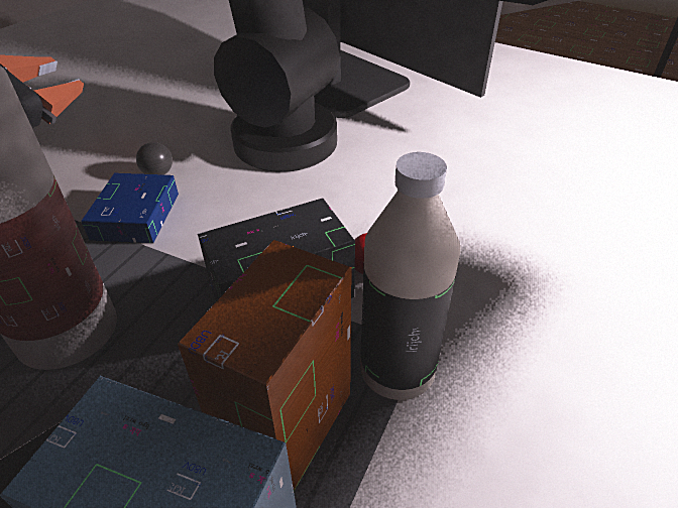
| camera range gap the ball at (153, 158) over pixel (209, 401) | 313mm |
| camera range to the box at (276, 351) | 281mm |
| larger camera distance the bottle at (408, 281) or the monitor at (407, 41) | the monitor |
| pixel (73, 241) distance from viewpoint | 408mm |
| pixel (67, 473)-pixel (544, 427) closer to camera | pixel (67, 473) |
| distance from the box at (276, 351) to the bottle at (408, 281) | 98mm |
